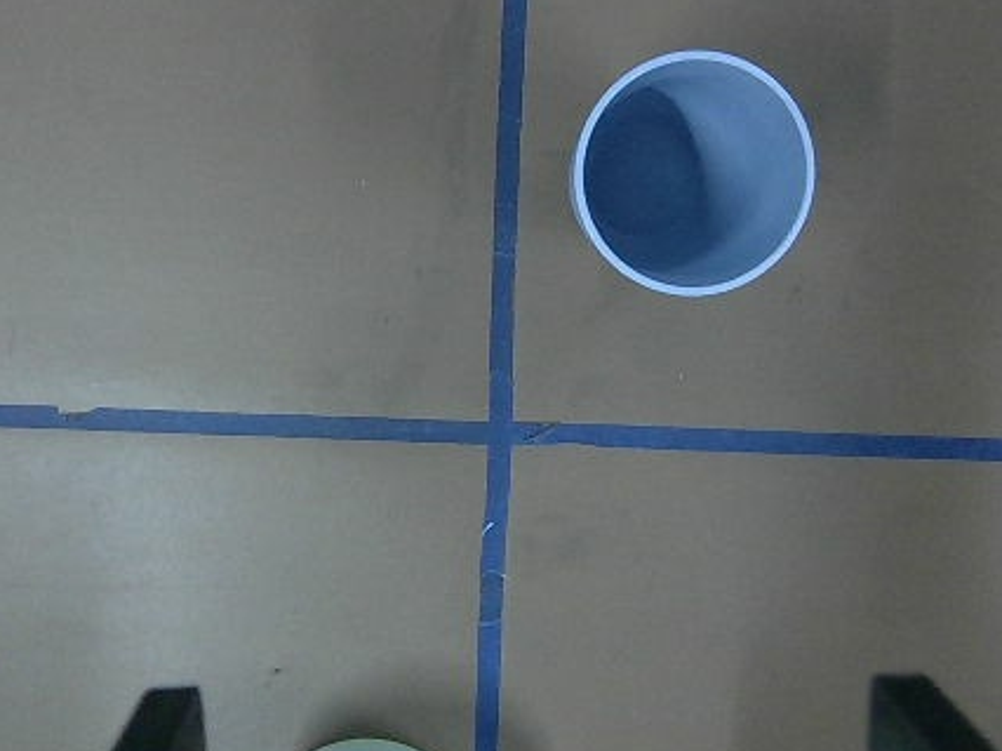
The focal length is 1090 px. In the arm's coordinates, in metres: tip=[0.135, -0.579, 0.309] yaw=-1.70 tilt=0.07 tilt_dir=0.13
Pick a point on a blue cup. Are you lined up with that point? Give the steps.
Blue cup: at (692, 175)
Going straight down, the gripper lands at: (493, 425)
Gap right in the image ~ 0.084 m
Gap up in the image ~ 0.105 m
Image right, in the arm's axes = (cos(yaw), sin(yaw)) = (cos(-1.70), sin(-1.70)) = (-0.129, -0.992)
Image up, in the arm's axes = (-sin(yaw), cos(yaw)) = (0.992, -0.129)
Move = gap right * image right + gap up * image up = 0.084 * (-0.129, -0.992) + 0.105 * (0.992, -0.129) = (0.093, -0.097) m
Target = tip + move = (0.135, -0.579) + (0.093, -0.097) = (0.228, -0.676) m
Length of the move = sqrt(0.093**2 + (-0.097)**2) = 0.134 m
Lined up (within 0.02 m)? 0.134 >= 0.02, so no
